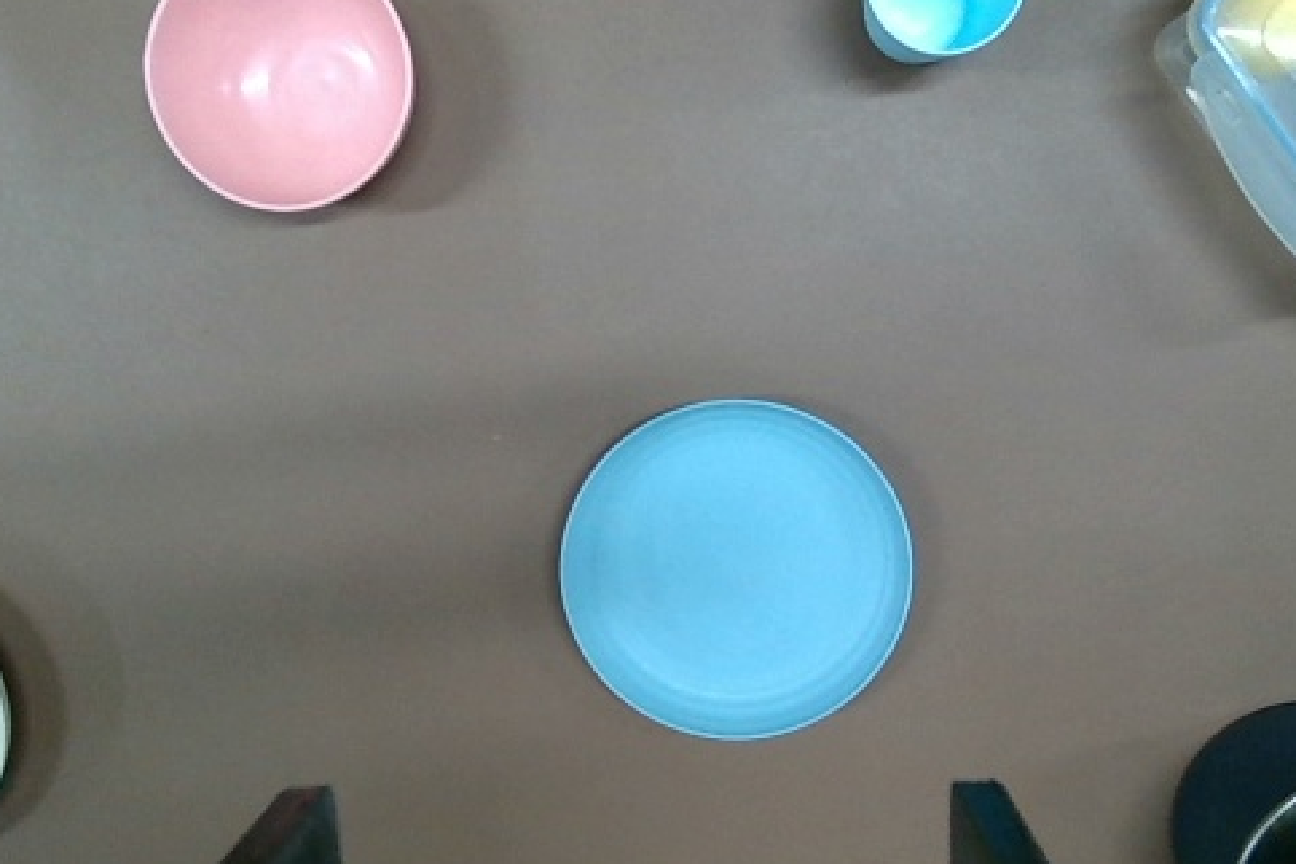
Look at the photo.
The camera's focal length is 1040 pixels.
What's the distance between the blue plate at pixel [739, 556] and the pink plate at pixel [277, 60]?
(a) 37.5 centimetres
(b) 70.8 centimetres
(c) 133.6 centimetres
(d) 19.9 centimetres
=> a
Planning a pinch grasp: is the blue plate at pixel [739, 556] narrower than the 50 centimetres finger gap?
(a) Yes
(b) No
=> a
